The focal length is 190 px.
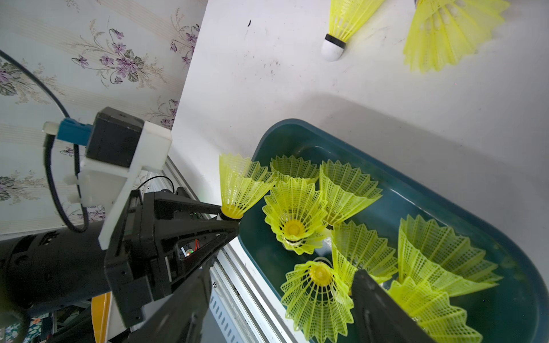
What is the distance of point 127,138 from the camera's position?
5.00 inches

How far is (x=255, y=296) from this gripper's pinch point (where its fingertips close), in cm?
25.7

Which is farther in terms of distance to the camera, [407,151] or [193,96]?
[193,96]

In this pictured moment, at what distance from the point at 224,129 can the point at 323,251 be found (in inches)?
10.76

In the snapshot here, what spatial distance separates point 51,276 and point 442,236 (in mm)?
304

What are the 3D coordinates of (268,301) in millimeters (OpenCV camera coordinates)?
(-9, 186, 293)

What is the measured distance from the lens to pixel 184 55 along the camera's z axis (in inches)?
20.81

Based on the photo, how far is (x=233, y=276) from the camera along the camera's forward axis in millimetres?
343

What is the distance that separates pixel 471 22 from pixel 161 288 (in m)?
0.336

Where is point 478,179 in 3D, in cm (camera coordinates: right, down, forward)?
(17.1, 0.7, 16.2)

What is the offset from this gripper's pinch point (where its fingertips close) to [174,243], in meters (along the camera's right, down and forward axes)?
(-0.083, 0.005, 0.062)

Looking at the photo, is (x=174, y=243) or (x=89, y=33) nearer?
(x=174, y=243)

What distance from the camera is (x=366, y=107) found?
21.9 cm

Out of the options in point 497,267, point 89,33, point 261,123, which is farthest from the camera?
point 89,33

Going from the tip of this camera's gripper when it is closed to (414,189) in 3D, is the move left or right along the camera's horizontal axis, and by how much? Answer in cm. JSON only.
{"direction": "right", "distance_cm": 9.9}

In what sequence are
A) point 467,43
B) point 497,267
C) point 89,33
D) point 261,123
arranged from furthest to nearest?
point 89,33, point 261,123, point 467,43, point 497,267

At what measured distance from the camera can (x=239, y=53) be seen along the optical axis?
365 millimetres

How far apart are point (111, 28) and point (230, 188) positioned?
0.502 m

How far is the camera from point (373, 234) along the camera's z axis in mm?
205

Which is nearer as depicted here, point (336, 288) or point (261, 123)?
point (336, 288)

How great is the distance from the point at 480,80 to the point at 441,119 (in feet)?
0.123

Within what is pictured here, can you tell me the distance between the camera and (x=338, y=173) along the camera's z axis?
0.201 metres

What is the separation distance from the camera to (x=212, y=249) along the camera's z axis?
188 mm

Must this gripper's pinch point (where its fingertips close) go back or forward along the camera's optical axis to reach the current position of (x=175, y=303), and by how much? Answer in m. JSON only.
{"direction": "back", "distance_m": 0.025}

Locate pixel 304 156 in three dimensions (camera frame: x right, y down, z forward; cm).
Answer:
(4.0, -1.7, 25.6)

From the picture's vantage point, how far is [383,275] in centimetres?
18.2

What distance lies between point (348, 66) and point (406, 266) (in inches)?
8.13
